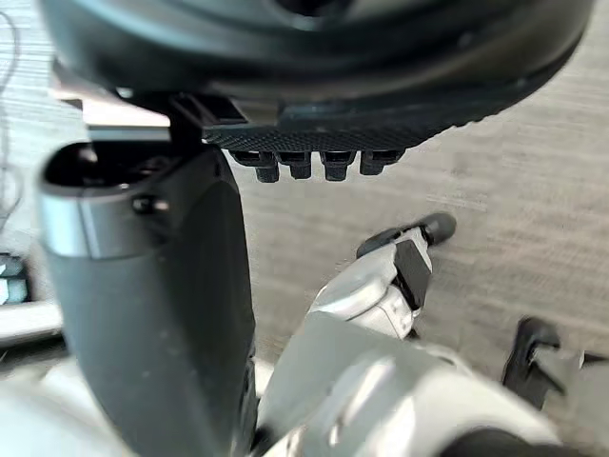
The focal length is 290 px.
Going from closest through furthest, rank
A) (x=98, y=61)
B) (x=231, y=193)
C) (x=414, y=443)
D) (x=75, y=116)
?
(x=98, y=61) < (x=231, y=193) < (x=414, y=443) < (x=75, y=116)

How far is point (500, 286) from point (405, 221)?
8.33 inches

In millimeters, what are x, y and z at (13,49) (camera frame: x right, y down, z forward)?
(-866, -544, 819)

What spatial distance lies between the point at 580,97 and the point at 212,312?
2.377 feet

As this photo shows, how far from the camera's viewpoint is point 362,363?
0.14m

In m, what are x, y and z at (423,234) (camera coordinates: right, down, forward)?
(0.212, 0.001, 0.535)

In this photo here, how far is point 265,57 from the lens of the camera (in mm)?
42

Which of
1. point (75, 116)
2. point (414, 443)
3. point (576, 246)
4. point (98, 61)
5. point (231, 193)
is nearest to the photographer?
point (98, 61)

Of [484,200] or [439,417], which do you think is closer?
[439,417]

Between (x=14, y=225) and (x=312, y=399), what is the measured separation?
1.09 m

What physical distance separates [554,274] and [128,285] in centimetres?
68.1

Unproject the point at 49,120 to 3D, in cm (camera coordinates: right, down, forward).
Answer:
(-69.6, -30.6, 77.5)

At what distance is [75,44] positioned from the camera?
42 millimetres

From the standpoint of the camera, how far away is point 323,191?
631 mm

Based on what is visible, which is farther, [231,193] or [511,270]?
[511,270]

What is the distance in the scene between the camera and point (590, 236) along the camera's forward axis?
513mm

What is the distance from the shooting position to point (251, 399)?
0.09 m

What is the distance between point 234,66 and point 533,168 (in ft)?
2.15

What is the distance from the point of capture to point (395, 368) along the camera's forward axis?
0.12 m

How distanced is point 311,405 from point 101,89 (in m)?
0.14

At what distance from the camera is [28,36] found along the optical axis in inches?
31.50

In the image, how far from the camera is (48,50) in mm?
776

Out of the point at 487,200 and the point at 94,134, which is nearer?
the point at 94,134
